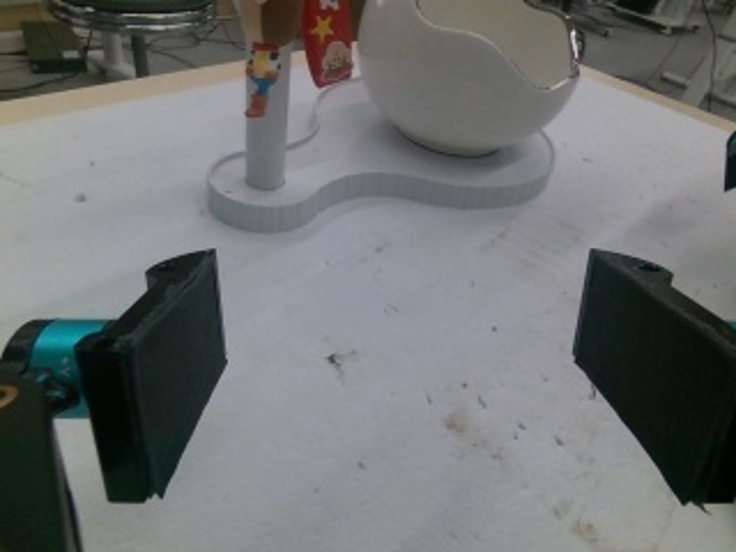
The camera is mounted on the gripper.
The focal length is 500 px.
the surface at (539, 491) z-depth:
0.167 m
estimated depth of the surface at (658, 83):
2.748 m
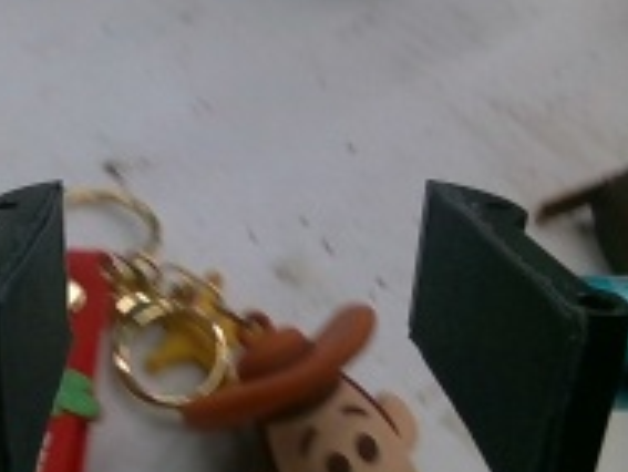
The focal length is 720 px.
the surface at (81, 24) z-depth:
0.207 m
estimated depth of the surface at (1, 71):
0.182 m
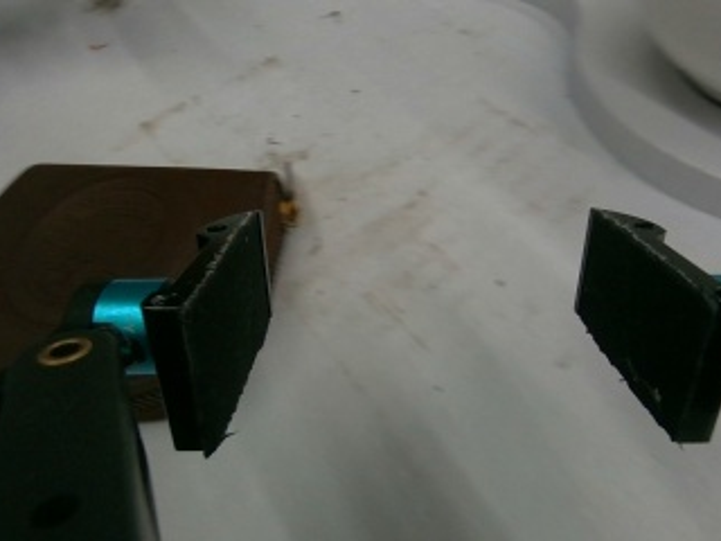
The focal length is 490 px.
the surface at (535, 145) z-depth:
0.190 m
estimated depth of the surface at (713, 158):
0.158 m
